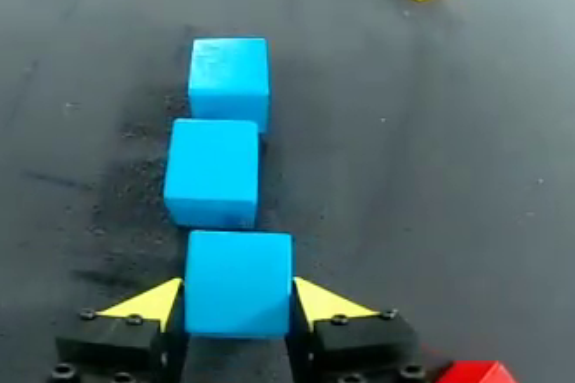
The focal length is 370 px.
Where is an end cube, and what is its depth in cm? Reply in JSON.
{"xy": [239, 277], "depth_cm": 10.0}
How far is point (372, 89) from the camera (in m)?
0.173
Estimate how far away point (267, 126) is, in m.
0.163
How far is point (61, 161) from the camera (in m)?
0.155
